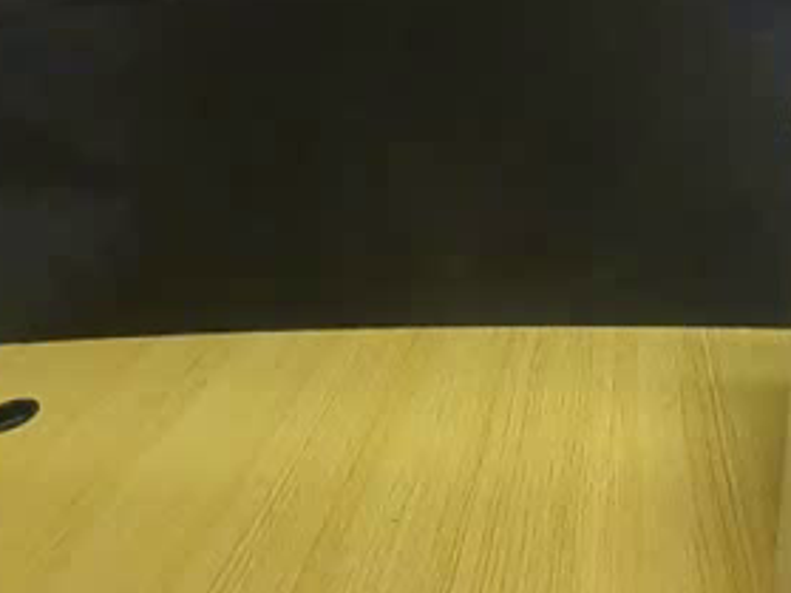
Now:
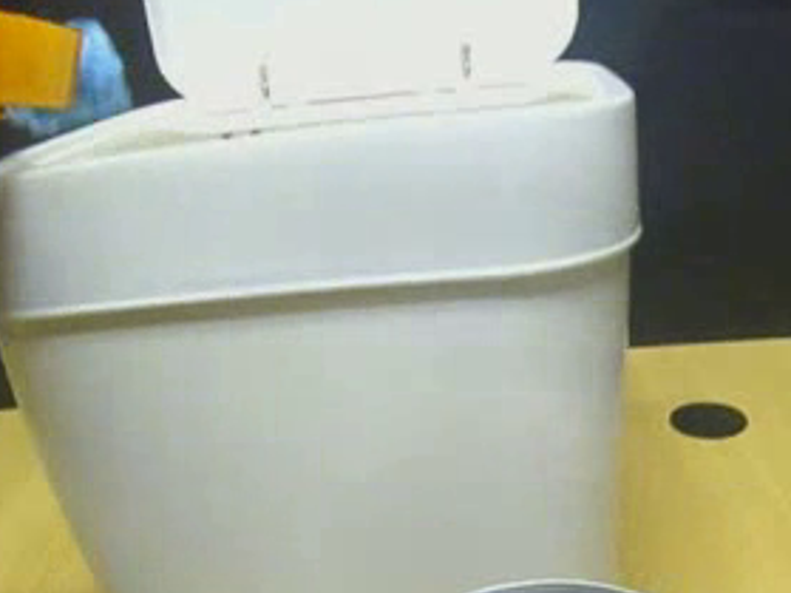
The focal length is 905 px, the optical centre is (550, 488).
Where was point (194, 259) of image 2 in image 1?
moved
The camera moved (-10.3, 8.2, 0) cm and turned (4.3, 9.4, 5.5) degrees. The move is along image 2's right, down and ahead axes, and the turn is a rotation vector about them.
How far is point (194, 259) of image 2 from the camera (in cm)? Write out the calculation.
In image 1: it moved, so can't triangulate
Depth by eye ≈ 18.7 cm
